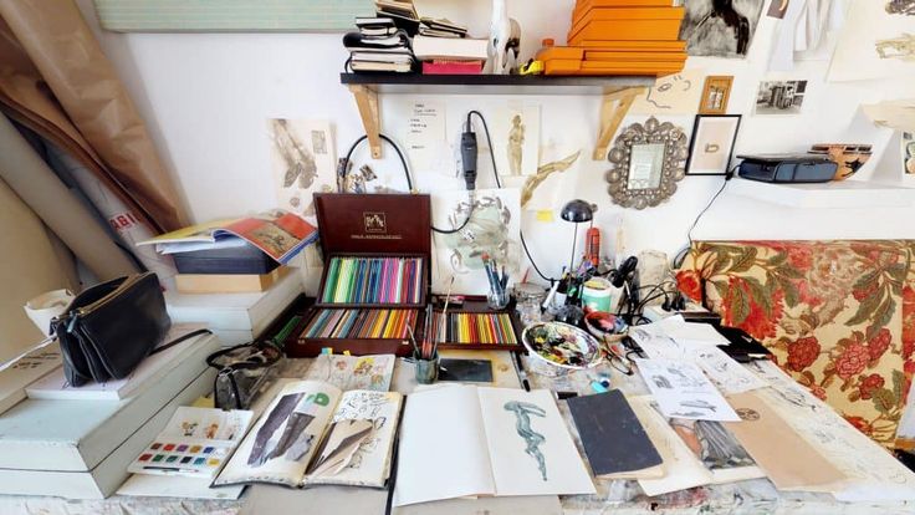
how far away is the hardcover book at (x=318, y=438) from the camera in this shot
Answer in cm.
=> 76.5 centimeters
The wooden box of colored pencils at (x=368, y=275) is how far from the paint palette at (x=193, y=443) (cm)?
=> 58.9 centimeters
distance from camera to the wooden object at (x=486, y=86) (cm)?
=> 102.8 centimeters
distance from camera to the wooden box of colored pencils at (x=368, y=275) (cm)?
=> 121.5 centimeters
